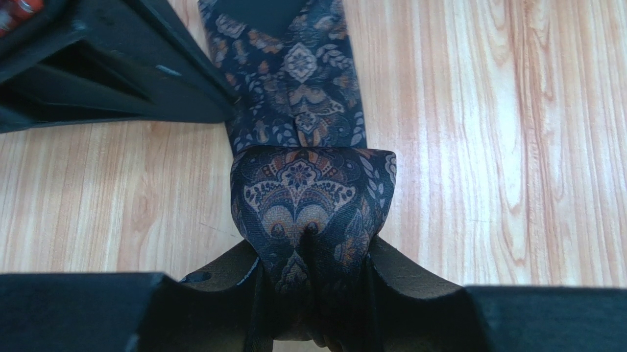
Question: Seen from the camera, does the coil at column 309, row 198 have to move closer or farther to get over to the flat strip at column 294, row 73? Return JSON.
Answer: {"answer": "farther"}

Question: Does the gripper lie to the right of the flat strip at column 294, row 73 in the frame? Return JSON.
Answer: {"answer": true}

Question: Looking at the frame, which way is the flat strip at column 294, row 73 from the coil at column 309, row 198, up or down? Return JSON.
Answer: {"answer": "up"}

